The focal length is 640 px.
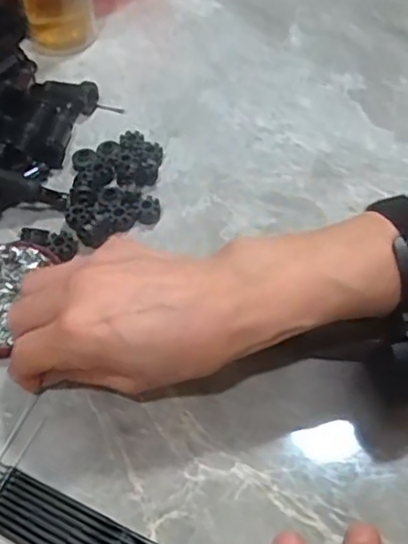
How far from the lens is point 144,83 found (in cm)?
54.5

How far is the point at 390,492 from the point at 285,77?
0.341 m

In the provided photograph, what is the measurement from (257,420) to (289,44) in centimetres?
35.2

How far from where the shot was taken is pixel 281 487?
33.3 cm

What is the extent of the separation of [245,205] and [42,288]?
0.175 m

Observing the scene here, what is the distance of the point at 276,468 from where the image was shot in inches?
13.35

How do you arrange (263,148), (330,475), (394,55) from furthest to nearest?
(394,55)
(263,148)
(330,475)

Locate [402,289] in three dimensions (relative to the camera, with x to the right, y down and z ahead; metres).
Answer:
(0.096, 0.008, 0.322)

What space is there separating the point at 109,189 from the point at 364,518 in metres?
0.262

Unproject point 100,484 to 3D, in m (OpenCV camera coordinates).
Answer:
(-0.055, 0.112, 0.334)

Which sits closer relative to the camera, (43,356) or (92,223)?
(43,356)

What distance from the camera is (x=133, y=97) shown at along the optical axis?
1.745ft

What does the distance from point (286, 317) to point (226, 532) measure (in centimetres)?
11.1

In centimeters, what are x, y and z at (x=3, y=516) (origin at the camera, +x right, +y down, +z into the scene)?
(-10.3, 12.5, 32.2)

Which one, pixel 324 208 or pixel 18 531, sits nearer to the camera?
pixel 18 531

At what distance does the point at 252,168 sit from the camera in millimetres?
474

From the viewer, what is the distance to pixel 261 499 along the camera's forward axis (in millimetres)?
329

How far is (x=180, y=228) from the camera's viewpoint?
0.442 metres

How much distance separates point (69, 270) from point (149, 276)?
4.1 cm

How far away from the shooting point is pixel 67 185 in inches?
17.97

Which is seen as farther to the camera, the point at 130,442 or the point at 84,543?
the point at 130,442

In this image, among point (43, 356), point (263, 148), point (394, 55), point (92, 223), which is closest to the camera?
point (43, 356)

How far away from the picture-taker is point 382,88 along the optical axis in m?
0.532
